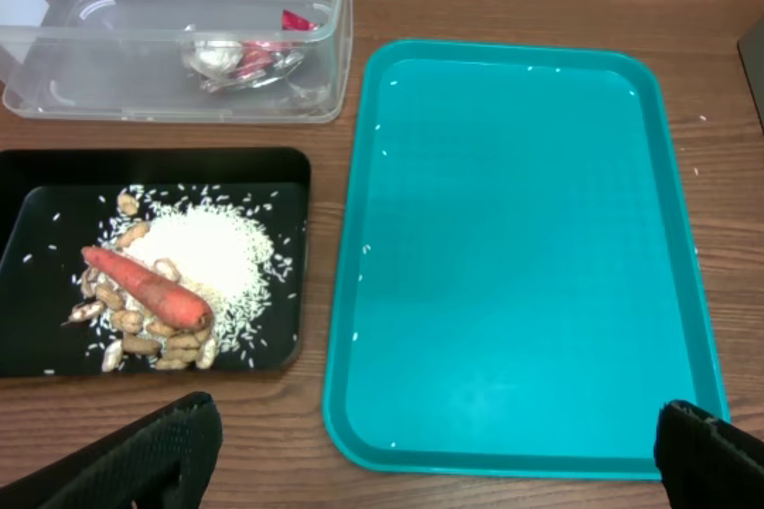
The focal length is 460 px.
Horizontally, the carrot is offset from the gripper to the left.
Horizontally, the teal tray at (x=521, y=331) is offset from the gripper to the right.
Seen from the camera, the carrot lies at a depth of 12.7 inches.
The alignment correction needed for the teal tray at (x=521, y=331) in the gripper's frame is 2.6 inches to the right and 5.8 inches down.
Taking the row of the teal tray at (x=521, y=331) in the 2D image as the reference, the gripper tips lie below it.
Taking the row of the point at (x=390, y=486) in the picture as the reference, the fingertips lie above it.
